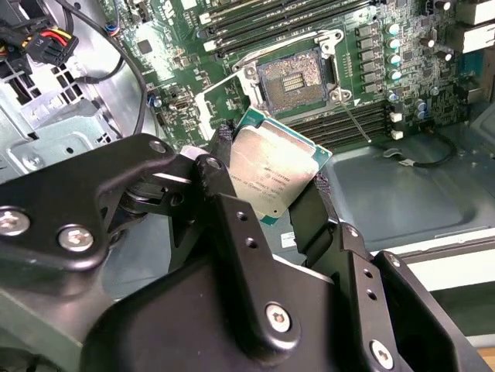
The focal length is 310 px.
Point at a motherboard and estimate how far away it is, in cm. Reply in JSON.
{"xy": [295, 60], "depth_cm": 27.9}
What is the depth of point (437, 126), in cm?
31.4
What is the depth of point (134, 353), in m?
0.051
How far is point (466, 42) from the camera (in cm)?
24.3
